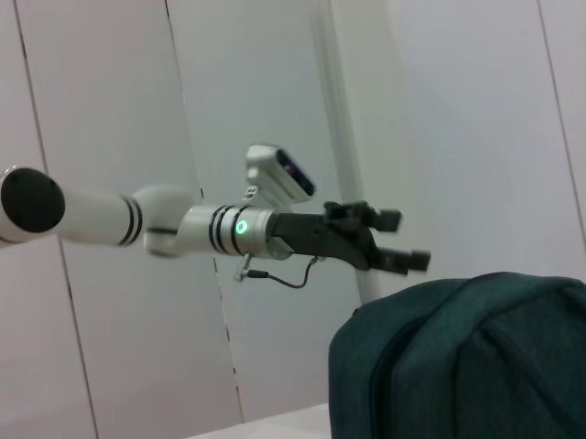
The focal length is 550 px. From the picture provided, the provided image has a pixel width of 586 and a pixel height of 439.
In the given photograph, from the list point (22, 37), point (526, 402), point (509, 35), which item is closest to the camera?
point (526, 402)

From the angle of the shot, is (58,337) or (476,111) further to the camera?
(58,337)

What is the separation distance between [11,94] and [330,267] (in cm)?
93.2

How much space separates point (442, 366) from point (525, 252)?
529 millimetres

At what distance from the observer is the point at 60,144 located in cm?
142.9

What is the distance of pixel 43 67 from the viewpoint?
1.422 m

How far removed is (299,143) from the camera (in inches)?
59.56

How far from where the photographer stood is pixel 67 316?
56.52 inches

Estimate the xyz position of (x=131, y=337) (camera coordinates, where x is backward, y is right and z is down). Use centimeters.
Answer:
(-146.0, -43.9, 30.5)

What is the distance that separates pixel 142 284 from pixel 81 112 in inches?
18.54

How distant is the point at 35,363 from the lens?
1.418m

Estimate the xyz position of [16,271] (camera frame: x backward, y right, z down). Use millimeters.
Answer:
(-1414, -713, 127)

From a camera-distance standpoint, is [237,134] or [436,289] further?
[237,134]

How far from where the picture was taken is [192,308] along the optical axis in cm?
148.3

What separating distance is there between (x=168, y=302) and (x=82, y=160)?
0.428m

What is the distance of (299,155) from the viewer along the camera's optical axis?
1.514 metres

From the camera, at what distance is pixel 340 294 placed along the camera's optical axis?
5.044ft

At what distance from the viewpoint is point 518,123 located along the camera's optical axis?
78.1cm

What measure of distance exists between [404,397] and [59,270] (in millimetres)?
1278

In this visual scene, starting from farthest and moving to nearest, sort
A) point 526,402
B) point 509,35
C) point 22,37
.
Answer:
point 22,37, point 509,35, point 526,402

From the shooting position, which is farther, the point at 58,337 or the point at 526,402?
the point at 58,337

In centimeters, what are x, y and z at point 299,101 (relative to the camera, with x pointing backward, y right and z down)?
(-151.1, 0.2, -32.5)

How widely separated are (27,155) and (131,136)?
25.6 cm
